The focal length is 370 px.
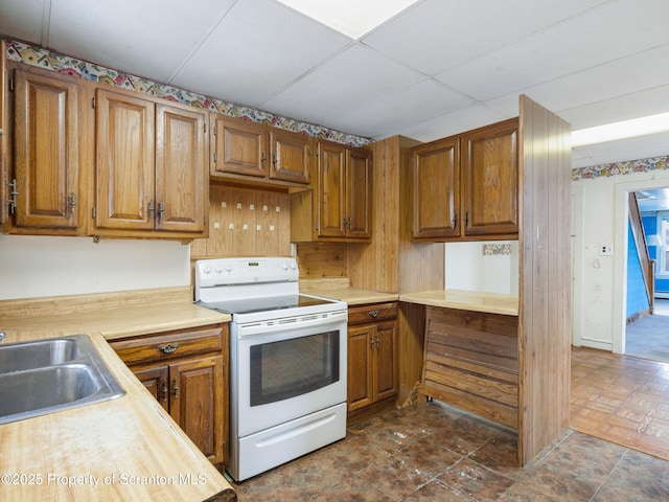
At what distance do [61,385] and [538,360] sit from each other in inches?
94.5

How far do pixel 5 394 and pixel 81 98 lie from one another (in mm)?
1445

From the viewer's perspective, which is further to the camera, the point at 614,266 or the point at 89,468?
the point at 614,266

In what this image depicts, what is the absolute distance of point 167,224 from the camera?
2.13 m

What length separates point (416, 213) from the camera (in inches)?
118

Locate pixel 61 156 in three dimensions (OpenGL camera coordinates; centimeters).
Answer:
(-135, 47, -182)

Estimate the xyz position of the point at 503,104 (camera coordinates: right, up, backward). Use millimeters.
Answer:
(1281, 1114, -2783)

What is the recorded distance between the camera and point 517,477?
6.80ft

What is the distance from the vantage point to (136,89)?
2316 mm

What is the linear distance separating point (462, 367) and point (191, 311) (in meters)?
2.01

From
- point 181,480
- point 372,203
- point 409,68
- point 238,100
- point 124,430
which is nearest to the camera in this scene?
point 181,480

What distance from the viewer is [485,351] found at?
269cm

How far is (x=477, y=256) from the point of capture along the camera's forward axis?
15.5ft

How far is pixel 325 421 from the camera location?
2.37 meters

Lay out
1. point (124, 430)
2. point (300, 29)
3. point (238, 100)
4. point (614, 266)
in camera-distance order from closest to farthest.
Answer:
point (124, 430), point (300, 29), point (238, 100), point (614, 266)

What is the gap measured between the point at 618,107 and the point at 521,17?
5.46ft

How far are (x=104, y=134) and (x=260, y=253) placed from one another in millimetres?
1313

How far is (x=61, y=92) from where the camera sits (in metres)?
1.81

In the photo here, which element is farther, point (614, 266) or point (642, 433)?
point (614, 266)

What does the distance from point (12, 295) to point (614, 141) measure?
490 centimetres

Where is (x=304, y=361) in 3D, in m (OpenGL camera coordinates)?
(-0.18, -0.68, -2.27)

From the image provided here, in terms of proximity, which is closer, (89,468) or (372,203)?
(89,468)

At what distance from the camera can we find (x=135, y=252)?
7.61ft
